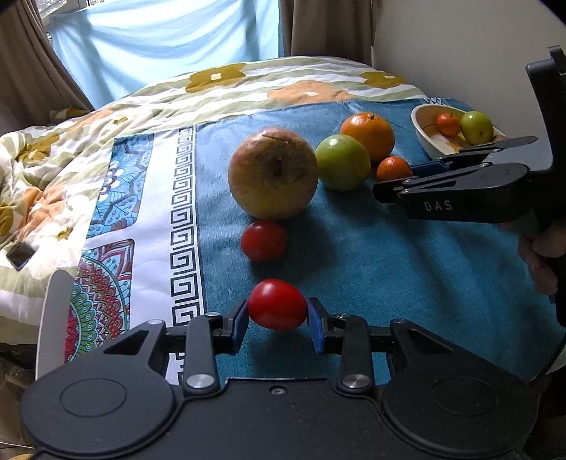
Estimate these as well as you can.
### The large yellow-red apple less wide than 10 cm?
Yes.

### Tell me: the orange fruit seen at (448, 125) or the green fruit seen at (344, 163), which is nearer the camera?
The green fruit.

